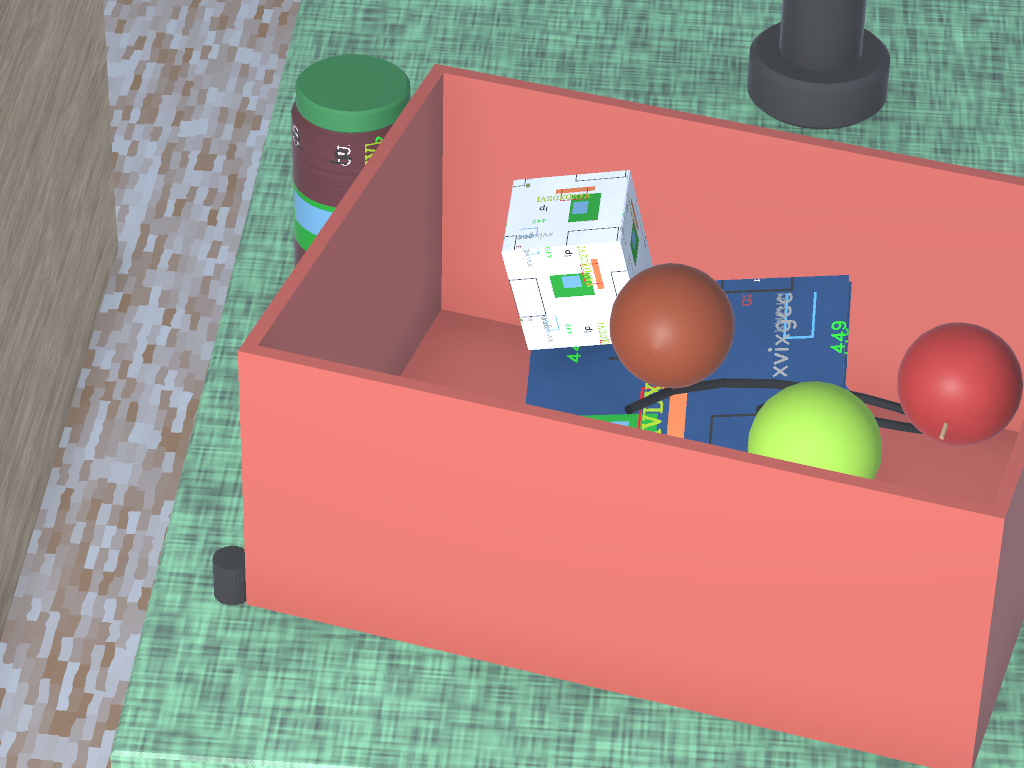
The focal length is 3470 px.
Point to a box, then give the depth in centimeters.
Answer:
(572, 254), 190.6 centimeters

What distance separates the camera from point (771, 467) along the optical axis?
1.71 metres

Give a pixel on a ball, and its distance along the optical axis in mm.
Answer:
[672, 325], 1817 mm

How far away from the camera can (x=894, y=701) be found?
177.0 cm

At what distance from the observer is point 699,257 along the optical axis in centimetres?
201.6

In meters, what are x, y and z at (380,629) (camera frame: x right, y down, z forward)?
(-0.070, 0.131, 1.859)

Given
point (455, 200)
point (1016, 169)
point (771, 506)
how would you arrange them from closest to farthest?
point (771, 506) < point (455, 200) < point (1016, 169)

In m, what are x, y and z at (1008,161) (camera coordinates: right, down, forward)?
(0.321, -0.144, 2.249)

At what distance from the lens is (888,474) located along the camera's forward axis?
197.8 cm

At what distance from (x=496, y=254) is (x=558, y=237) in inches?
6.22

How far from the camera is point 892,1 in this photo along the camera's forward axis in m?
2.41

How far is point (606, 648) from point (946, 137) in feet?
1.95

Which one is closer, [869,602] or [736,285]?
[869,602]

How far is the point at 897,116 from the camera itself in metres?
2.29

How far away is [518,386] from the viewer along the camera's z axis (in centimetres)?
203.9

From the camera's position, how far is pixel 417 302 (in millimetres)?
2048

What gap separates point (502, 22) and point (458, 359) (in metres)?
0.40

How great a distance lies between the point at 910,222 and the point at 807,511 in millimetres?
293

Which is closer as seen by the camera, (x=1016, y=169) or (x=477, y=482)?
(x=477, y=482)
